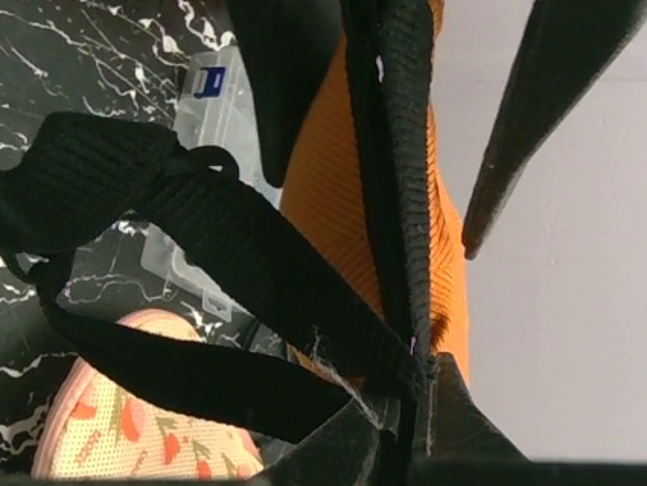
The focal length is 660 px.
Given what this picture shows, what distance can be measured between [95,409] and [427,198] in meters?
0.344

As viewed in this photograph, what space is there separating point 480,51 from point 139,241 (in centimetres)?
44.6

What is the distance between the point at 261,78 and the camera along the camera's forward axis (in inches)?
6.77

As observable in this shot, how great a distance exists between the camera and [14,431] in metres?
0.431

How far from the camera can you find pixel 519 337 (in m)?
0.718

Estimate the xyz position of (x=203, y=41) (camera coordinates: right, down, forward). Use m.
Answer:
(-0.101, -0.174, 0.615)

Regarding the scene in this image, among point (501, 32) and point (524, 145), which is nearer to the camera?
point (524, 145)

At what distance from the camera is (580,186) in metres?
0.700

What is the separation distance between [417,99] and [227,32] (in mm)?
555

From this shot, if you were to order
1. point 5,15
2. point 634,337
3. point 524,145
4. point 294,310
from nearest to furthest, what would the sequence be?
point 294,310 < point 524,145 < point 5,15 < point 634,337

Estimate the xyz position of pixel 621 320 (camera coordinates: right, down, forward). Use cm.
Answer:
(32.3, 8.4, 67.1)

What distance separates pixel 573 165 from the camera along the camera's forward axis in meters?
0.705

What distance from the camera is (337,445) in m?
0.087

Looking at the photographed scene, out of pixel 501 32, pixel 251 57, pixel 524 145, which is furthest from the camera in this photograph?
pixel 501 32

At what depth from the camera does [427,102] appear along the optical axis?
130 millimetres

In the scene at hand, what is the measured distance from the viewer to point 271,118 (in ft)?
0.577

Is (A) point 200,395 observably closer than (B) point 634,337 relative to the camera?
Yes

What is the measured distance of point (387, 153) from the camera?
0.126m

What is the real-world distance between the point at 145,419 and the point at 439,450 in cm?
40.5

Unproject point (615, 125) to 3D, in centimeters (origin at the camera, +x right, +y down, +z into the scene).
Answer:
(31.9, -13.0, 68.7)

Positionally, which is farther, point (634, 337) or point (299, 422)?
point (634, 337)

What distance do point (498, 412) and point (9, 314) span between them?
0.504 metres
